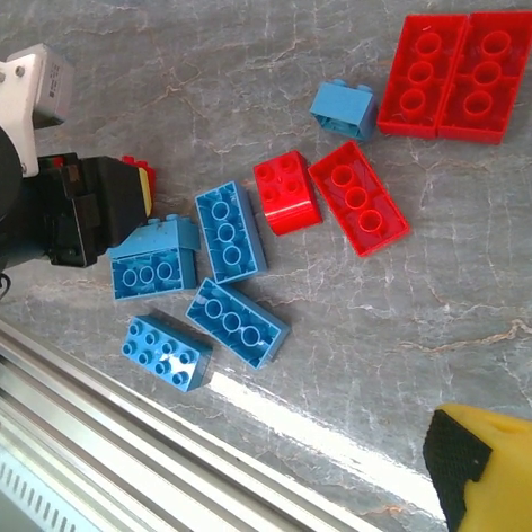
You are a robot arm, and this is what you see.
### If the light blue brick at (167, 352) were pushed to the left in the image, would it end up nearer the photo's centre?
No.

### Mirror this picture across its horizontal midline: is the light blue brick at (167, 352) now right or left of centre?
Left.

